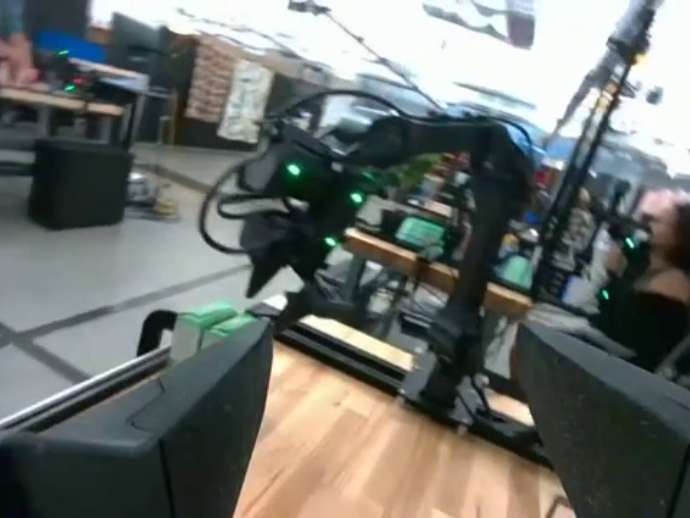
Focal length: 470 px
The vector from the surface at <224, 107> to the surface at <420, 225> has a length of 425 cm.
The range from the camera to the surface at <572, 354> is 8 cm.
From the lens, the surface at <224, 107> is about 554 cm away.
